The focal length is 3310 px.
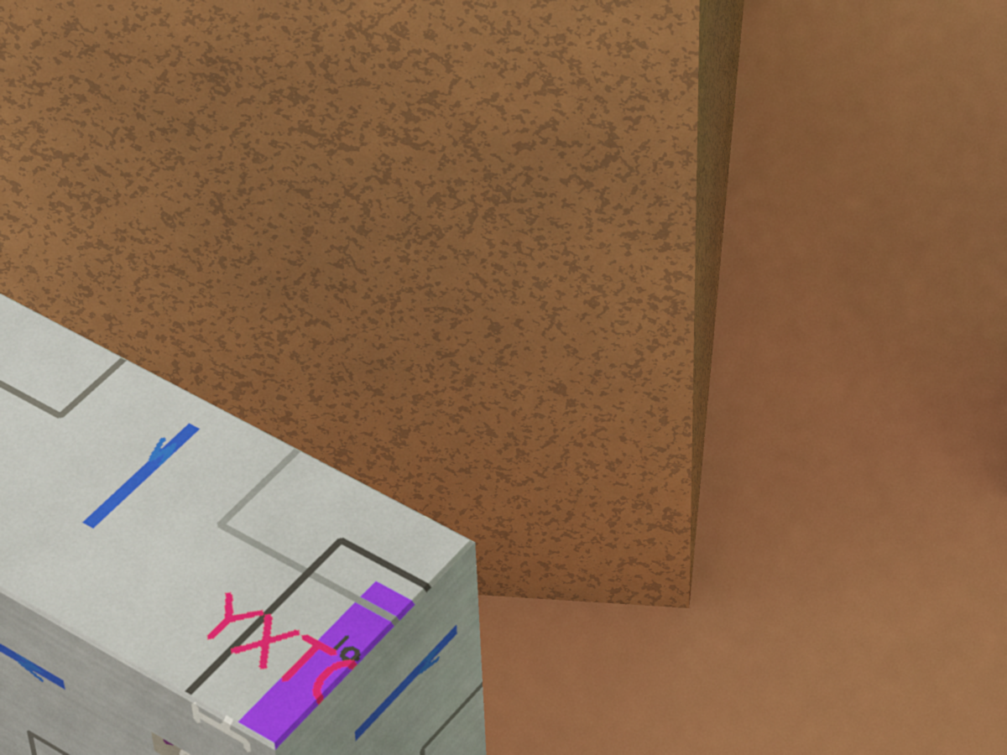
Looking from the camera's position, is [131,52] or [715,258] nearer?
[131,52]

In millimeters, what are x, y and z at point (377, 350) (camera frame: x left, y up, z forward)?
(32, 7, 843)

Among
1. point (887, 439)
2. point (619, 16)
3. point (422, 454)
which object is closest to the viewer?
point (619, 16)

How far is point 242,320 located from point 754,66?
0.28m

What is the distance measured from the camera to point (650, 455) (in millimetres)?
860

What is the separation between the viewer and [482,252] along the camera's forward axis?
2.673 feet

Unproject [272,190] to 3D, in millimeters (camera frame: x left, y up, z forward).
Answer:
(56, 46, 807)

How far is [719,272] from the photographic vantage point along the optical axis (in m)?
0.99

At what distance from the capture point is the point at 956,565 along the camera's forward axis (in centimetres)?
90.9

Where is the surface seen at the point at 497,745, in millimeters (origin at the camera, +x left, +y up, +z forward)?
(2, -97, 870)

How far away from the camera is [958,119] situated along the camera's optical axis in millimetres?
1040

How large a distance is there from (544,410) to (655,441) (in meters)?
0.03

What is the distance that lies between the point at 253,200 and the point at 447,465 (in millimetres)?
101

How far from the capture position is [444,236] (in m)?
0.81

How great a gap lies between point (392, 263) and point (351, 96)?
0.178 ft

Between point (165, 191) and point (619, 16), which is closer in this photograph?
point (619, 16)

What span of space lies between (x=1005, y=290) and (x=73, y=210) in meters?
0.30

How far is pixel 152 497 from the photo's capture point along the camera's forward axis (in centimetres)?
65.9

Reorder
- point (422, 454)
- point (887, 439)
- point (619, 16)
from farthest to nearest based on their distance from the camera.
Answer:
point (887, 439) → point (422, 454) → point (619, 16)

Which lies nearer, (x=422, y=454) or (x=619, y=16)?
(x=619, y=16)

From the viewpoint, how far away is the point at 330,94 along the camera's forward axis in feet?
2.57

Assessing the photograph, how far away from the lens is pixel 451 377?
0.85m

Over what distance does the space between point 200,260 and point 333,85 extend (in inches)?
2.77
